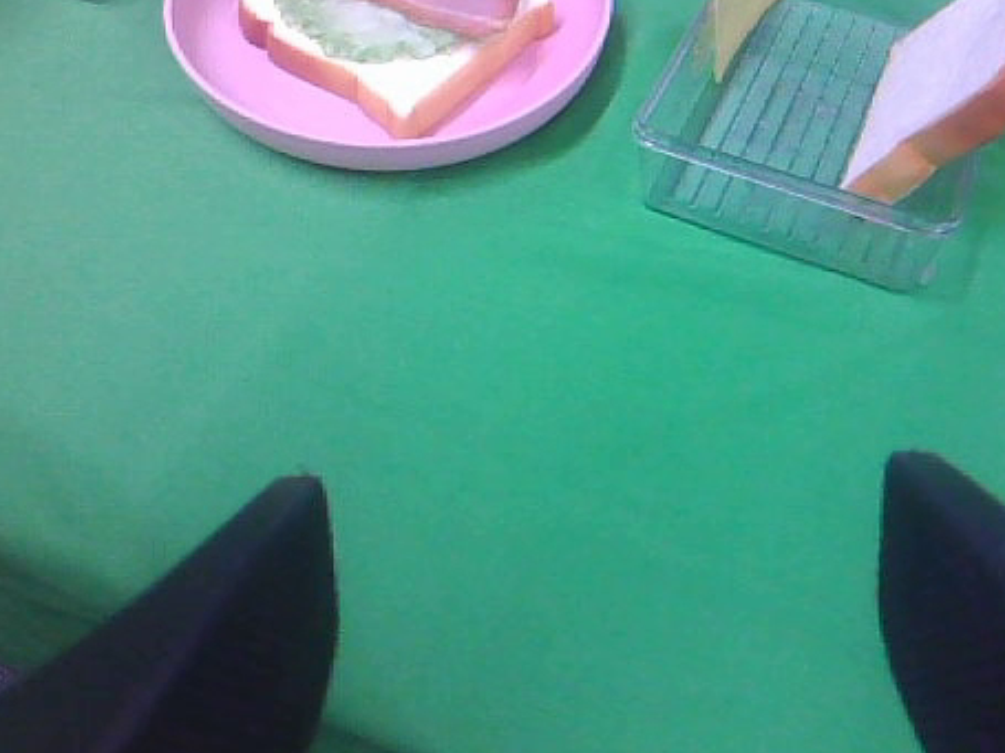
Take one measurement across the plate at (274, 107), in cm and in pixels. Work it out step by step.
Physical span ≈ 20.1 cm
Edges: (164, 17), (610, 17)
Span in pixels = 610 − 164 = 446 px
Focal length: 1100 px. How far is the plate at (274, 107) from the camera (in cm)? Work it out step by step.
Distance = focal length × physical span / span in pixels = 1100 × 20.1 / 446 = 49.6 cm
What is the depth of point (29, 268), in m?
0.439
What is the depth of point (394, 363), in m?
0.418
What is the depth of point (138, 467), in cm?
38.7
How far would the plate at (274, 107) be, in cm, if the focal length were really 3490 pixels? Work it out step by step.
Distance = focal length × physical span / span in pixels = 3490 × 20.1 / 446 = 157.3 cm
